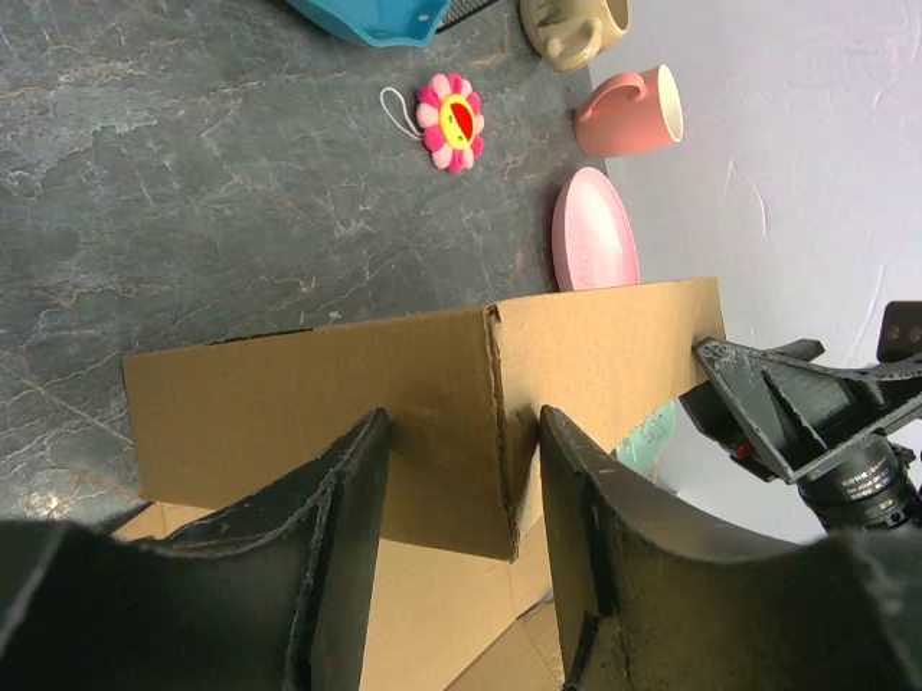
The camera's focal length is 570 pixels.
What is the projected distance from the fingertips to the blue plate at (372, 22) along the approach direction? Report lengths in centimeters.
28.9 cm

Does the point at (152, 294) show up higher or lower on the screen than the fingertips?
higher

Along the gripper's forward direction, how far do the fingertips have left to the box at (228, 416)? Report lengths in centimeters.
2.8 cm

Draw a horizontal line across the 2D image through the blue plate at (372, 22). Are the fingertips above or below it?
below

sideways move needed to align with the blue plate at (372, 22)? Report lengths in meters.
left 0.057 m

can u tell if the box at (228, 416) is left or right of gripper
left

